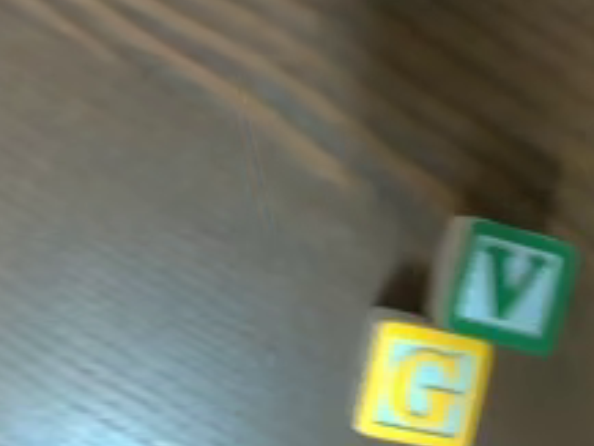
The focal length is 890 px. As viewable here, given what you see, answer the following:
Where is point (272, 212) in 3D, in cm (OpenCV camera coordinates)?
(-0.6, -0.3, 26.0)

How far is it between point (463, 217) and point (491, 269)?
0.019 m

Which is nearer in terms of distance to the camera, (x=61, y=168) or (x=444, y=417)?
(x=444, y=417)

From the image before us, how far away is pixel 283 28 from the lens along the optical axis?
0.259 meters

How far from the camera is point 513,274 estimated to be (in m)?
0.230

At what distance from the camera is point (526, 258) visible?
0.230 m

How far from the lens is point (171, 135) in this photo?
26.0 centimetres

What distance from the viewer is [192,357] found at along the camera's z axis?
261 millimetres

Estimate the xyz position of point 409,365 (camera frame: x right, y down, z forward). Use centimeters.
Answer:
(3.0, 3.7, 23.1)

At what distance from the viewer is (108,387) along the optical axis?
261 mm

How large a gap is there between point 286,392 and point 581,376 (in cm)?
8.9

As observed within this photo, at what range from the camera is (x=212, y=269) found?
10.26 inches

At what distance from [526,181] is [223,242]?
0.091m

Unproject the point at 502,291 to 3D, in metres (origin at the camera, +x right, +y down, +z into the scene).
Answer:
(0.054, 0.018, 0.230)

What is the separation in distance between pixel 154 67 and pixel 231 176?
0.038m

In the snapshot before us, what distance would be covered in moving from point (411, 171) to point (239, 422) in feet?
0.289

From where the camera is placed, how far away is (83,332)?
26.1 centimetres

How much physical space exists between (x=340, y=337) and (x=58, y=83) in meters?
0.108

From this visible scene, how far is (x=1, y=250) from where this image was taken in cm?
26.0
